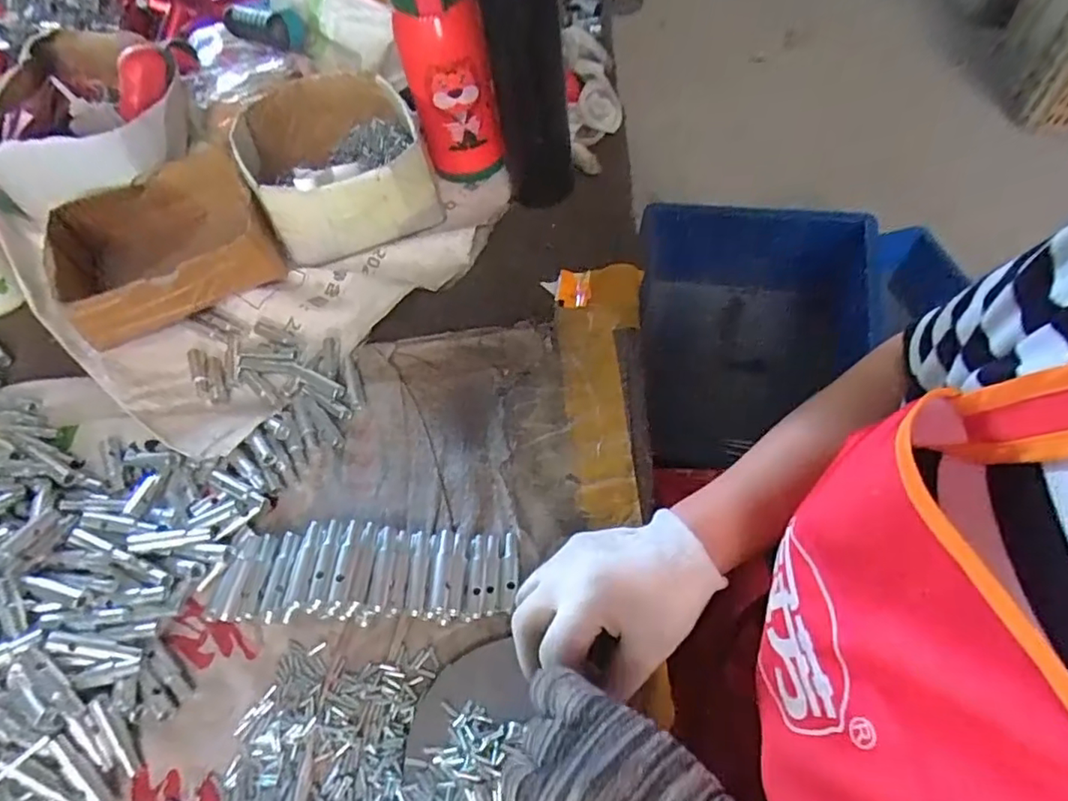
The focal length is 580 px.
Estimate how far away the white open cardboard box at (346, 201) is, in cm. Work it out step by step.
Edges: (302, 77), (366, 252)
Real size ≈ 17.7 cm
Apparent size = √((366 - 302)² + (252 - 77)²) = 186 px
Distance = focal length · real size / apparent size = 580 · 17.7 / 186 = 55.2 cm
